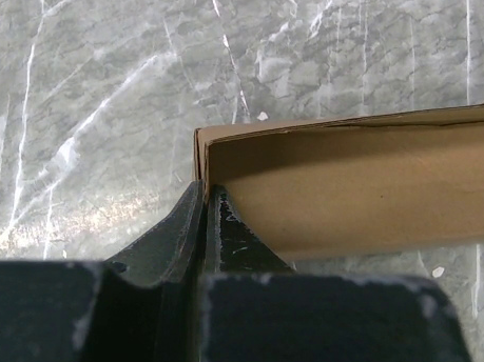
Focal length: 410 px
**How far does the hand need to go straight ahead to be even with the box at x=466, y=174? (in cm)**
2

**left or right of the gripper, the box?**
right

